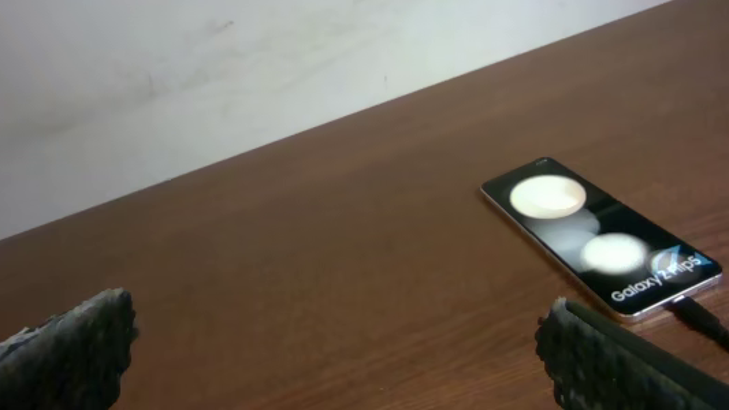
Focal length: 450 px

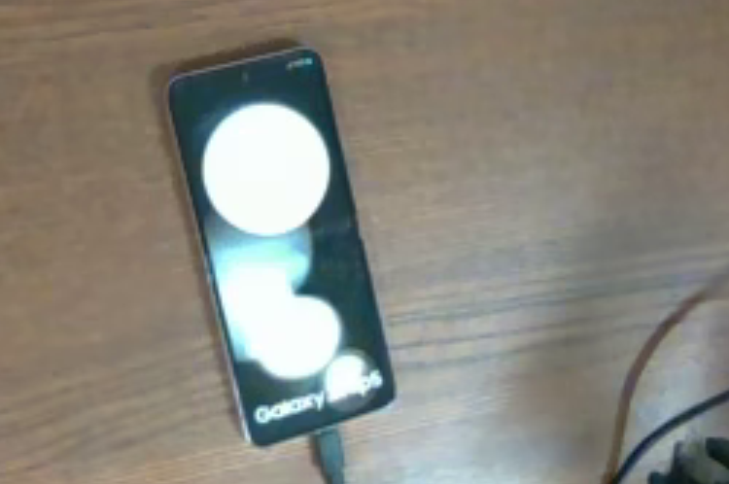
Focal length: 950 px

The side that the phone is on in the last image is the left.
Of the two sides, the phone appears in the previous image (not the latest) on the right.
